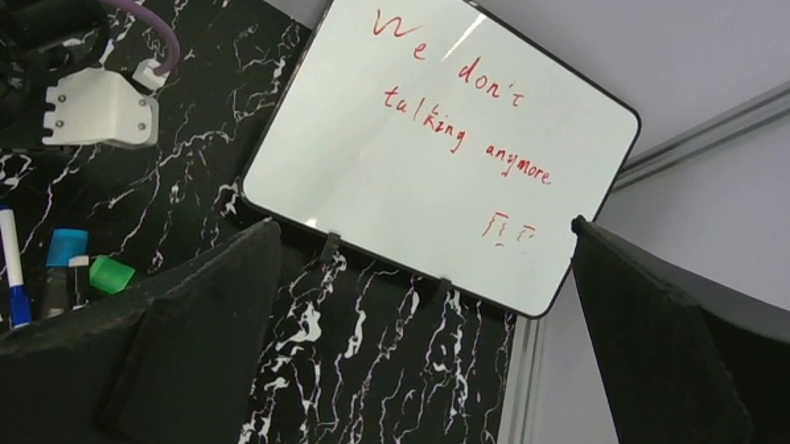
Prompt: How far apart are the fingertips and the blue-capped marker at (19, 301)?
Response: 43.4 cm

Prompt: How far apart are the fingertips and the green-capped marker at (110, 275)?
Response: 41.7 cm

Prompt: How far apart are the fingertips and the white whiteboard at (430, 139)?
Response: 42.7 cm

